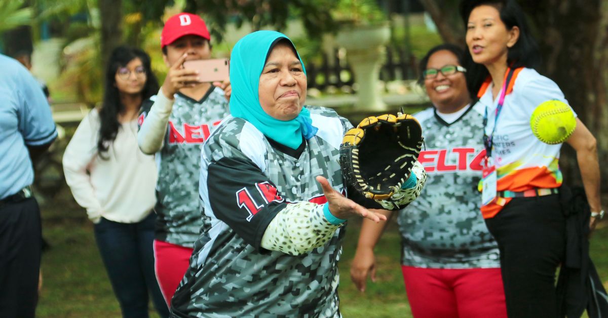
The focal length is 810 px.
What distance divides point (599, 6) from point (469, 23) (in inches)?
210

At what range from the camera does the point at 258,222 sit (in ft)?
8.49

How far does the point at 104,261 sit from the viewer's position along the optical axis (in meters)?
5.06

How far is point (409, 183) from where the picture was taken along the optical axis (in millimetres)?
2732

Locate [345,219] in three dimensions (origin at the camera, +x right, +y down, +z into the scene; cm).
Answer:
(13, 18, 247)

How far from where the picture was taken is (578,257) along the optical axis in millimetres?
4031

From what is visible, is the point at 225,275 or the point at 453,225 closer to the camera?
the point at 225,275

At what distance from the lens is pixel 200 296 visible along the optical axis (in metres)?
3.01

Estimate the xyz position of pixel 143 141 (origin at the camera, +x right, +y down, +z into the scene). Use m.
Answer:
(-0.86, -0.10, 4.32)

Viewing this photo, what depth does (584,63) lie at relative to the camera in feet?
30.2

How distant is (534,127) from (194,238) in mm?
1898

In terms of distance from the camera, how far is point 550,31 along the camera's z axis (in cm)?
909

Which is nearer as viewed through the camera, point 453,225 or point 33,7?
point 453,225

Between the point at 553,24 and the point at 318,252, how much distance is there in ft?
22.9

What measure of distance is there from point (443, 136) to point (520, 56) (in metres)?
0.58

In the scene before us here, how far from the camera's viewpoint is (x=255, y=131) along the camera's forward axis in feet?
9.42

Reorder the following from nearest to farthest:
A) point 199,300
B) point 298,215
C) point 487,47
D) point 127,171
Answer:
point 298,215 → point 199,300 → point 487,47 → point 127,171

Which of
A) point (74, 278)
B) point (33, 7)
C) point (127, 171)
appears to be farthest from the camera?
point (33, 7)

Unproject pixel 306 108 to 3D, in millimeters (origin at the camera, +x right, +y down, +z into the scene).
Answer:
(11, -204, 3248)

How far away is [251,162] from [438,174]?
1818mm

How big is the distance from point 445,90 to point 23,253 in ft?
8.01

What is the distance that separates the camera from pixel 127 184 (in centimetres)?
511

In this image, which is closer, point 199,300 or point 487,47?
point 199,300
